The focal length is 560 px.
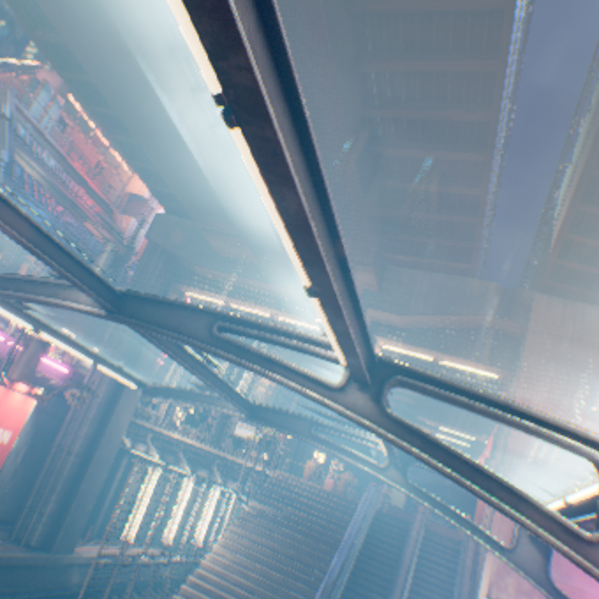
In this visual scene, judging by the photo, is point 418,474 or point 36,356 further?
point 418,474

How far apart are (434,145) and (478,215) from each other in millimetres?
3486

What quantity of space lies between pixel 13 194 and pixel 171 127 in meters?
22.0

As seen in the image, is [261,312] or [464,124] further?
[261,312]

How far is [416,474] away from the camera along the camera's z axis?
79787mm

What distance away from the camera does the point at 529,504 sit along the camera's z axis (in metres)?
6.08

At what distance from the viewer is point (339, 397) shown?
6.82m

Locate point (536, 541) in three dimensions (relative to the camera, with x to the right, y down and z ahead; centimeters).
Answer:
(462, 472, 1228)

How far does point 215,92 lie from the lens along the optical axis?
260 cm

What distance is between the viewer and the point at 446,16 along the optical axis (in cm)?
1216

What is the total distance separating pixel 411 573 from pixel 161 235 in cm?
1732

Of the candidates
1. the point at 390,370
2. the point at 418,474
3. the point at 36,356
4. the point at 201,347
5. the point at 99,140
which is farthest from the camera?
the point at 418,474

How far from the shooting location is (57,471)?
925 inches

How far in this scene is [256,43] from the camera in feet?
7.57

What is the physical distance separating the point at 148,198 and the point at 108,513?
106 feet

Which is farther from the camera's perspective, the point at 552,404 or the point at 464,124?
the point at 552,404

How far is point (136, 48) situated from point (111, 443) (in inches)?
707

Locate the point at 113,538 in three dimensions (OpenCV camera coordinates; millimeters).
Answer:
(-10303, 12871, 31504)

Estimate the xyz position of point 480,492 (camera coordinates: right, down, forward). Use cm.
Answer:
(178, 190, 613)

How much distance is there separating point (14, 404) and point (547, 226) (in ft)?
71.5

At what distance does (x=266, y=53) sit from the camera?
7.95 feet

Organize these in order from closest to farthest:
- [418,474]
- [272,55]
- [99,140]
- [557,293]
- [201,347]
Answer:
[272,55]
[201,347]
[557,293]
[99,140]
[418,474]

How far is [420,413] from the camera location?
120 feet
